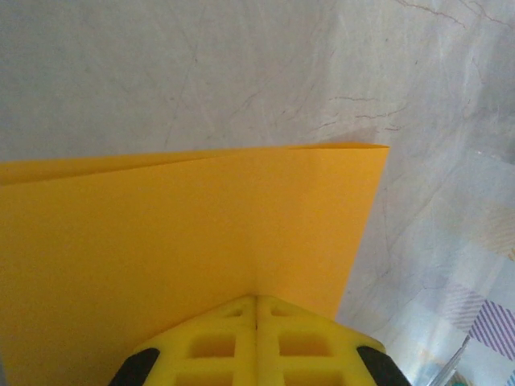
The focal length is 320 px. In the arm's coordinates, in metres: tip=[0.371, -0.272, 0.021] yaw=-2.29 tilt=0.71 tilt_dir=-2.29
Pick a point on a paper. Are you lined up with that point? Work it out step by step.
Paper: at (117, 253)
Going straight down, the gripper lands at: (251, 310)
Offset right in the picture ≈ -0.033 m
Offset up in the picture ≈ 0.038 m
Picture right, in the arm's axes = (cos(yaw), sin(yaw)) = (cos(-2.29), sin(-2.29)) = (-0.659, -0.752)
Picture up, in the arm's axes = (-sin(yaw), cos(yaw)) = (0.752, -0.659)
Move = offset right × picture right + offset up × picture up = -0.033 × (-0.659, -0.752) + 0.038 × (0.752, -0.659) = (0.050, 0.000) m
Target = tip + move = (0.371, -0.272) + (0.050, 0.000) = (0.421, -0.272) m
Length of the move = √(0.050² + 0.000²) = 0.050 m
Lined up (within 0.02 m)? 0.050 ≥ 0.02, so no
